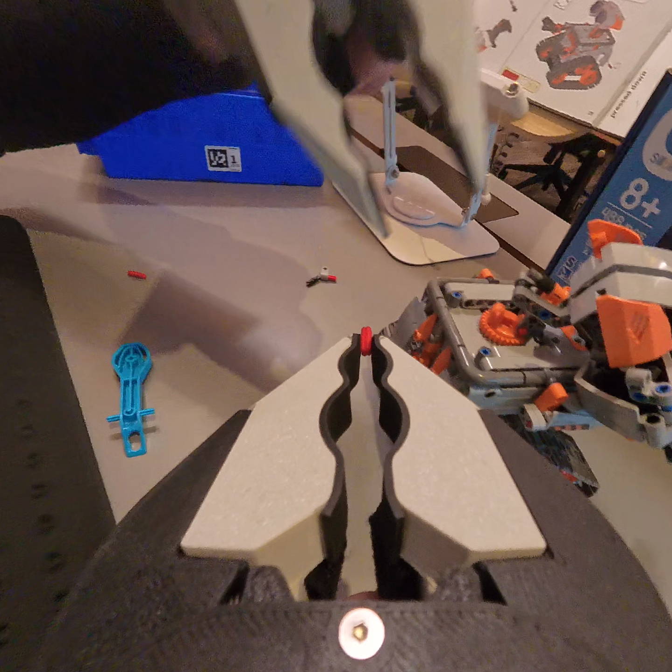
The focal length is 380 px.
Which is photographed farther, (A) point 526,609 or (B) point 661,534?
(B) point 661,534

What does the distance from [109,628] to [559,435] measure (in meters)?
0.246

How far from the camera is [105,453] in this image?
254 millimetres

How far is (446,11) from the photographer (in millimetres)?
139

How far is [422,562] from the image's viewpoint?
6.7 centimetres

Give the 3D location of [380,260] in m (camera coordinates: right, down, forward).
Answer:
(0.056, -0.085, 0.453)

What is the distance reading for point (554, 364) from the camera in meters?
0.193

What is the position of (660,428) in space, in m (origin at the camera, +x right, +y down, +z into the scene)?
(0.139, 0.040, 0.146)

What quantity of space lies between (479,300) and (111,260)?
0.350m

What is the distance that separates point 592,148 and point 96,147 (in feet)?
6.630

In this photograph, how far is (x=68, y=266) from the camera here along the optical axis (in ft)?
1.246

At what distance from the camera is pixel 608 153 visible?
166.4cm

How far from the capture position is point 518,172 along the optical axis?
8.973ft

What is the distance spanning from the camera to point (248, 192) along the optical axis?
52.5 cm

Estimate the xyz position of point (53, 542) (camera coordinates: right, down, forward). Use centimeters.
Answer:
(-14.4, 10.8, 19.7)

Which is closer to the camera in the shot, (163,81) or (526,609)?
(526,609)

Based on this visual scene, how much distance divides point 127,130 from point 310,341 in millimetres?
327

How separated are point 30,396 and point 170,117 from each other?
0.344m

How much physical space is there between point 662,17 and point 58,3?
441 mm

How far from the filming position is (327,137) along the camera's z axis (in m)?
0.151
